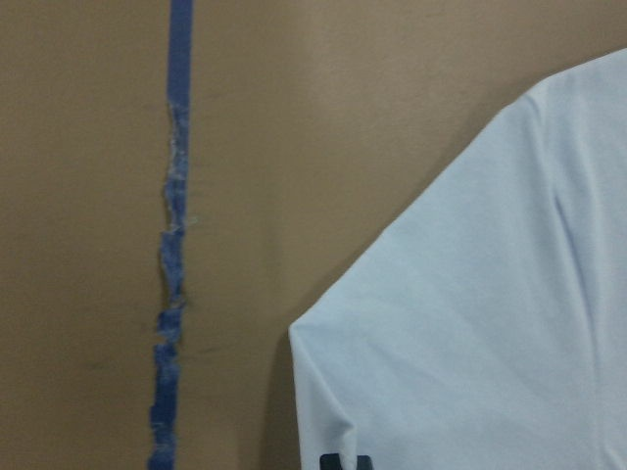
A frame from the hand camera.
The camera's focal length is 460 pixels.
- Checking: how far is the surface at (243, 160) from my camera right now?
- 0.202 m
- What's the distance to the surface at (197, 79) from the camera position?
- 0.205 m
- What's the distance to the surface at (218, 92) from the camera position?
- 0.206 m
- Is the surface at (289, 136) more distant from the camera than 0.1 m? Reply YES or NO.
- YES
- Tell me how far into the scene the surface at (585, 402) sits, measured from the camera.
- 0.204 m
